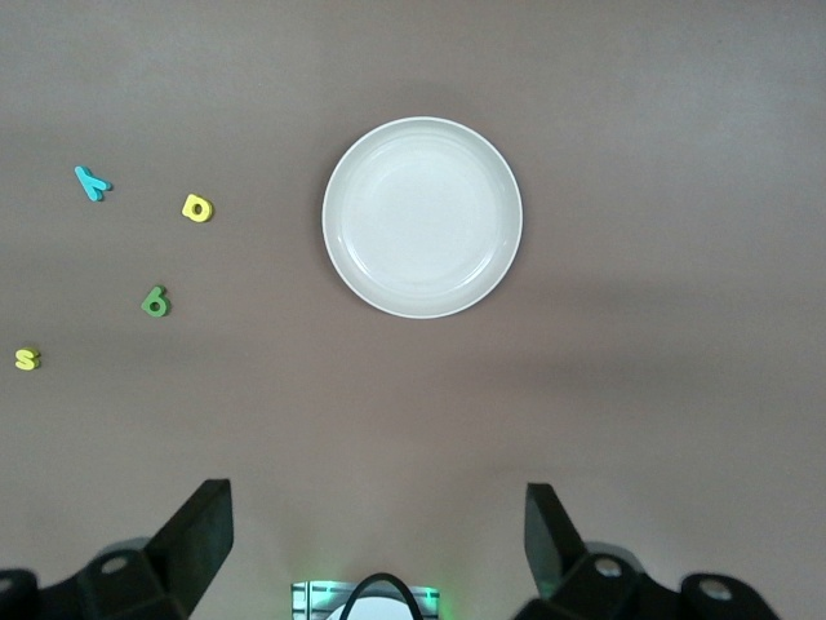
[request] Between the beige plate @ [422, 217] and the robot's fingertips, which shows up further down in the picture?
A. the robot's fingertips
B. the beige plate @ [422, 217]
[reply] A.
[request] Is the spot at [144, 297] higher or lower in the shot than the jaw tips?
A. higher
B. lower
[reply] A.
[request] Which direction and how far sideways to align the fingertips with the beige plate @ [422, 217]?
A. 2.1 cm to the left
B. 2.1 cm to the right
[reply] B.
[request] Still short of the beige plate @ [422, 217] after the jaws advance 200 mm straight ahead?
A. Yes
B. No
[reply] A.
